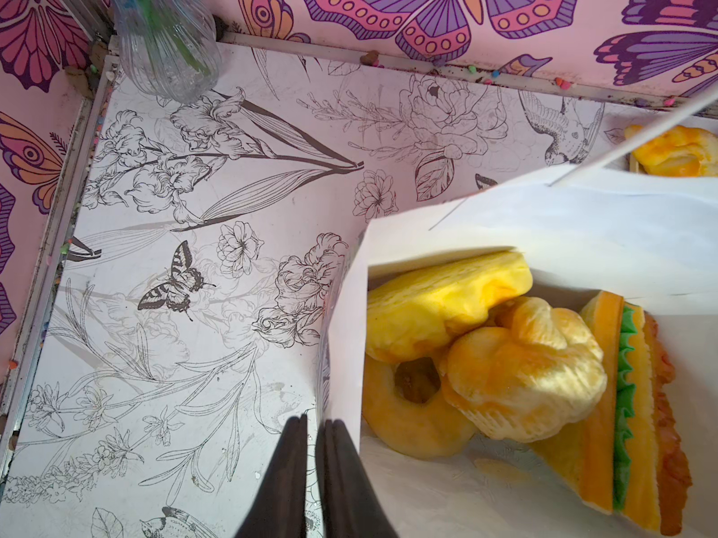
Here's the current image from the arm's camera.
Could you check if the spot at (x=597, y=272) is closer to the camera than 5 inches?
No
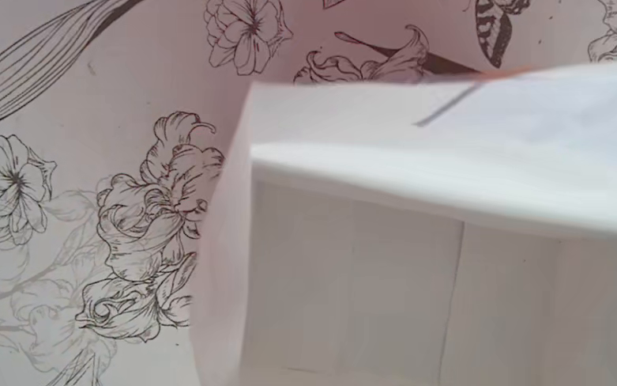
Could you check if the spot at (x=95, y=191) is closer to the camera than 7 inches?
No
